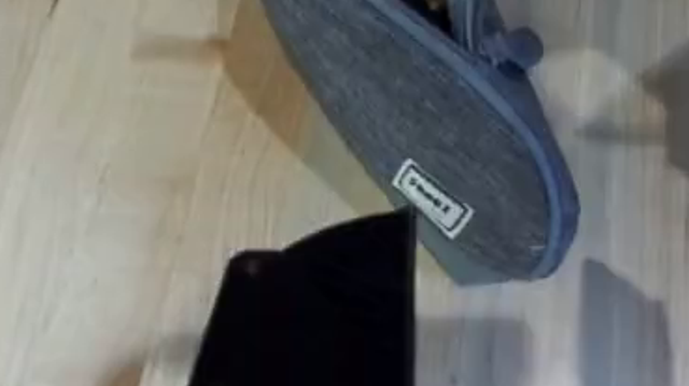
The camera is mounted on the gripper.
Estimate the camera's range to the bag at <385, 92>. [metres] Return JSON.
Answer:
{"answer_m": 0.278}
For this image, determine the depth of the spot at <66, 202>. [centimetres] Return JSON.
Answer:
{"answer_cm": 33.7}
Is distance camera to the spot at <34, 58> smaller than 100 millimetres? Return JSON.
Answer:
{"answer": false}
